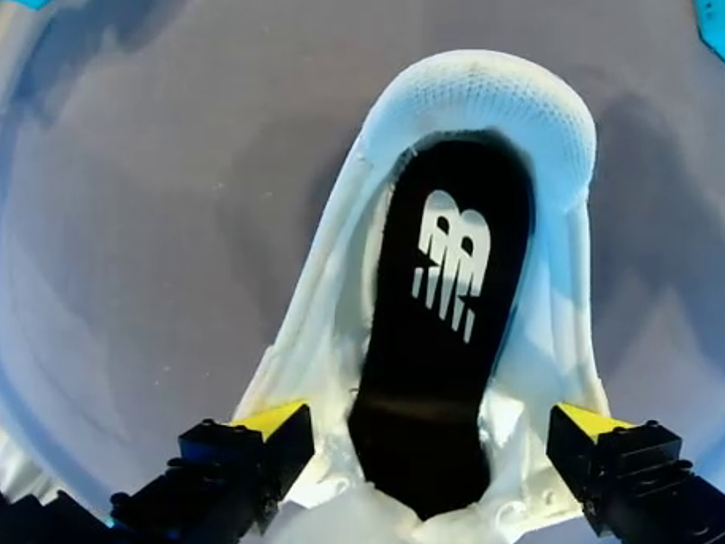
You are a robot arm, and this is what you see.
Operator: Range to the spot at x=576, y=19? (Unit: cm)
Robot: Estimated at 13.5 centimeters.
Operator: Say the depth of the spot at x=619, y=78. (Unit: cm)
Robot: 13.9 centimeters from the camera.
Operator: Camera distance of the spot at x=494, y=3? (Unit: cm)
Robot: Approximately 14.0 centimeters.
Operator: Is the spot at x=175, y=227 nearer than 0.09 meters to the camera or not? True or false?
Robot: false
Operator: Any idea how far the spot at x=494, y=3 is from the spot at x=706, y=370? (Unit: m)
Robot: Around 0.345 meters.
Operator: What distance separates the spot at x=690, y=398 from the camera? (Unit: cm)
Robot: Looks like 17.4 centimeters.
